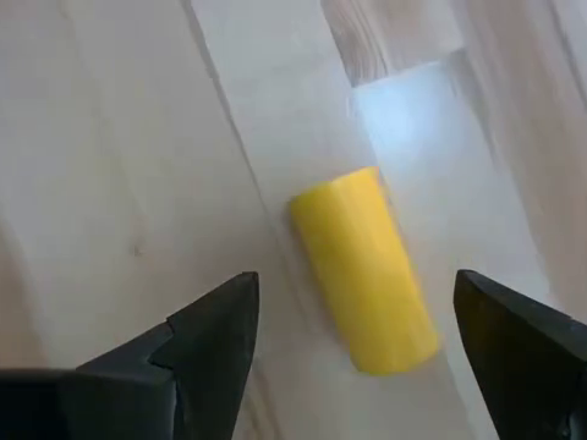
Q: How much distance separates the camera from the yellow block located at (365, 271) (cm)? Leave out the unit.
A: 11.8
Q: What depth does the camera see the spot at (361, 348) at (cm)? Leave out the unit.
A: 12.4
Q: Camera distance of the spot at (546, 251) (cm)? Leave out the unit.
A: 14.0
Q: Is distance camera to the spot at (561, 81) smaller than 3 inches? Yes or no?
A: No.
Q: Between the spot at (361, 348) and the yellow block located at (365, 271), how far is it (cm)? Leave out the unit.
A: 2.6
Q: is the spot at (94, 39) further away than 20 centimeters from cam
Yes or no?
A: No.
